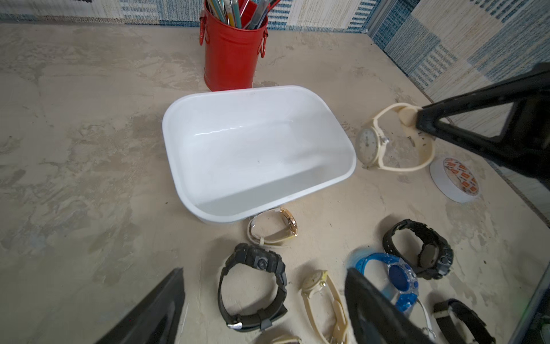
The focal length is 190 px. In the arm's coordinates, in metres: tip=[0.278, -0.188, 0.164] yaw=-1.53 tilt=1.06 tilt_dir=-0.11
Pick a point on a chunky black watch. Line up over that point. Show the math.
Chunky black watch: at (249, 254)
Going straight down, the gripper lands at: (231, 288)
Offset right in the image ≈ 0.010 m
Offset up in the image ≈ 0.026 m
Image right, in the arm's axes = (cos(yaw), sin(yaw)) = (cos(-1.53), sin(-1.53)) = (0.041, -0.999)
Image up, in the arm's axes = (-sin(yaw), cos(yaw)) = (0.999, 0.041)
Move = offset right × image right + offset up × image up = 0.010 × (0.041, -0.999) + 0.026 × (0.999, 0.041) = (0.026, -0.009) m
Goal = tip + move = (0.278, -0.188) + (0.026, -0.009) = (0.304, -0.197) m
Length of the move = √(0.026² + (-0.009)²) = 0.028 m
Lined up already (within 0.02 m)? 0.028 ≥ 0.02, so no
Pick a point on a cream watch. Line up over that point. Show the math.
Cream watch: at (276, 239)
Going straight down, the gripper lands at: (231, 288)
Offset right in the image ≈ 0.052 m
Offset up in the image ≈ 0.052 m
Image right, in the arm's axes = (cos(yaw), sin(yaw)) = (cos(-1.53), sin(-1.53)) = (0.041, -0.999)
Image up, in the arm's axes = (-sin(yaw), cos(yaw)) = (0.999, 0.041)
Move = offset right × image right + offset up × image up = 0.052 × (0.041, -0.999) + 0.052 × (0.999, 0.041) = (0.054, -0.050) m
Goal = tip + move = (0.278, -0.188) + (0.054, -0.050) = (0.332, -0.238) m
Length of the move = √(0.054² + (-0.050)²) = 0.074 m
Lined up already (within 0.02 m)? 0.074 ≥ 0.02, so no
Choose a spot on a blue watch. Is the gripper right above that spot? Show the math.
Blue watch: at (402, 275)
Going straight down, the gripper lands at: (231, 288)
Offset right in the image ≈ 0.215 m
Offset up in the image ≈ 0.014 m
Image right, in the arm's axes = (cos(yaw), sin(yaw)) = (cos(-1.53), sin(-1.53)) = (0.041, -0.999)
Image up, in the arm's axes = (-sin(yaw), cos(yaw)) = (0.999, 0.041)
Move = offset right × image right + offset up × image up = 0.215 × (0.041, -0.999) + 0.014 × (0.999, 0.041) = (0.023, -0.214) m
Goal = tip + move = (0.278, -0.188) + (0.023, -0.214) = (0.301, -0.402) m
Length of the move = √(0.023² + (-0.214)²) = 0.215 m
Lined up (within 0.02 m)? 0.215 ≥ 0.02, so no
